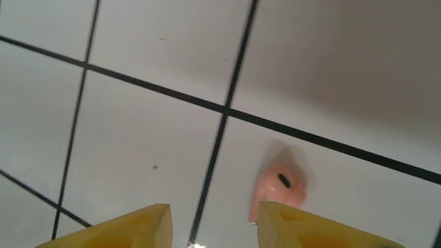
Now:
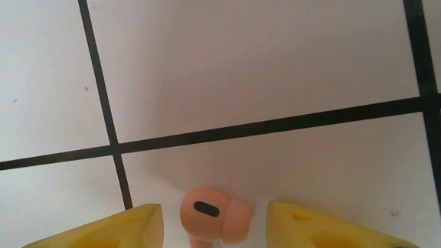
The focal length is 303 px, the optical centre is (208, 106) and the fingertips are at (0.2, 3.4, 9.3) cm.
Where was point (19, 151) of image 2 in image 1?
[144, 74]
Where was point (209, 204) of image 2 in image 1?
[287, 179]
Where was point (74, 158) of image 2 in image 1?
[188, 100]
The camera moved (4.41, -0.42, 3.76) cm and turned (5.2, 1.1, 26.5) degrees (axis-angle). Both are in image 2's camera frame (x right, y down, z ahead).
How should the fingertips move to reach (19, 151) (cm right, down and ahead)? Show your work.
Same point in image 1: (144, 74)
Lens distortion: small
Corrected for the turn = (144, 74) rotated by (-5.2, -1.1, -26.5) degrees = (137, 134)
Disparity in x = 137 − 19 = 118 px
Pixels from centre = 137 − 208 = -71 px
Depth = (focal length × move right − pixels from centre × move ahead) / disparity = (303 × 4.41 − (-71) × 3.76) / 118 = (1336.23 − (-266.96)) / 118 = 1603.19 / 118 = 13.6 cm
Right of the camera = (x − centre x) × depth / focal length = (19 − 208) × 13.6 / 303 = -8.5 cm
Down from the camera = (y − centre y) × depth / focal length = (151 − 106) × 13.6 / 303 = 2.0 cm
Offset = (right, down, depth) − fingertips = (-8.5, 2.0, 13.6) − (0.2, 3.4, 9.3) = (-8.7, -1.4, 4.3) cm
If I closed now, would that point be between the fingertips? no
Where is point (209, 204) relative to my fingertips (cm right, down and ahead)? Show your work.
Same point in image 1: (287, 179)
Lens distortion: small
Corrected for the turn = (287, 179) rotated by (-5.2, -1.1, -26.5) degrees = (313, 165)
Disparity in x = 313 − 209 = 104 px
Pixels from centre = 313 − 208 = 105 px
Depth = (focal length × move right − pixels from centre × move ahead) / disparity = (303 × 4.41 − 105 × 3.76) / 104 = (1336.23 − 394.8) / 104 = 941.43 / 104 = 9.1 cm
Right of the camera = (x − centre x) × depth / focal length = (209 − 208) × 9.1 / 303 = 0.0 cm
Down from the camera = (y − centre y) × depth / focal length = (204 − 106) × 9.1 / 303 = 2.9 cm
Offset = (right, down, depth) − fingertips = (0.0, 2.9, 9.1) − (0.2, 3.4, 9.3) = (-0.2, -0.5, -0.2) cm
If I closed now, would that point be between the fingertips? yes
